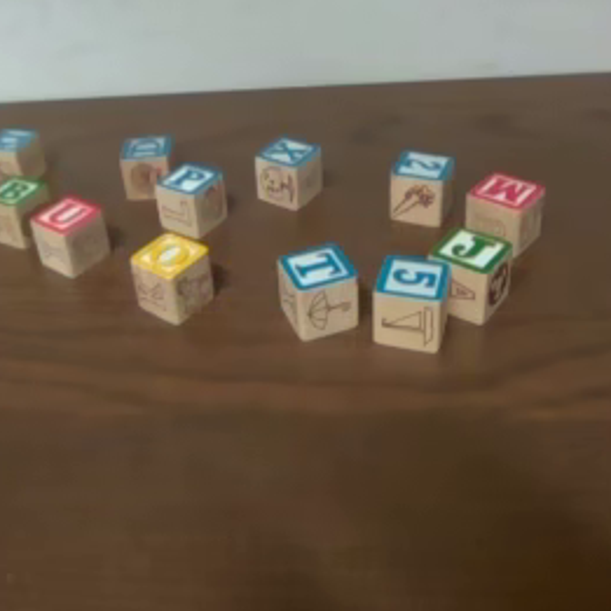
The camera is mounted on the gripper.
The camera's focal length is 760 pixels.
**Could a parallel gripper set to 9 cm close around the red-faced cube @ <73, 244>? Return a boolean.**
true

